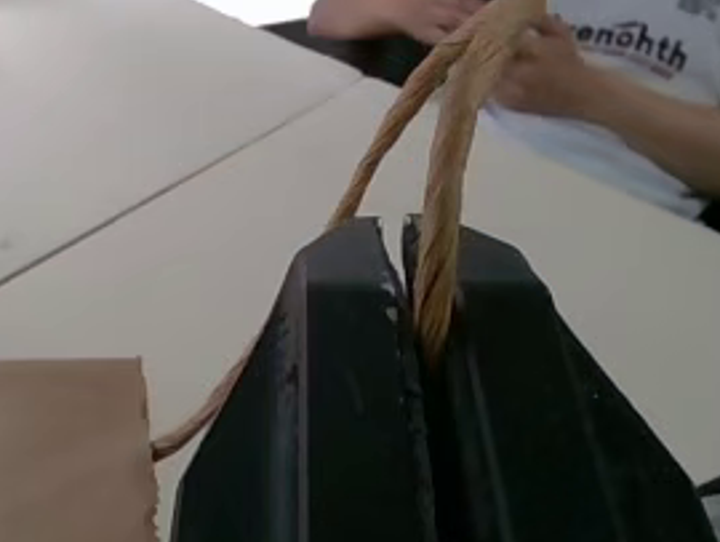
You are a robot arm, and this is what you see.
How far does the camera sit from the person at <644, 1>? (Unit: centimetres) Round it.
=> Depth: 101 cm.
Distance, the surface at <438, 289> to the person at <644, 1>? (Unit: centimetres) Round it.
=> 101 cm or so.
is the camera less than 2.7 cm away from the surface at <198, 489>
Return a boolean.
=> false
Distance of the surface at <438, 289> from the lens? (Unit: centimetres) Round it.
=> Depth: 8 cm.
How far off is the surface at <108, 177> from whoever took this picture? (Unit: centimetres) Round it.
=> It's roughly 50 cm from the lens.
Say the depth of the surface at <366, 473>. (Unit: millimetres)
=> Approximately 62 mm.
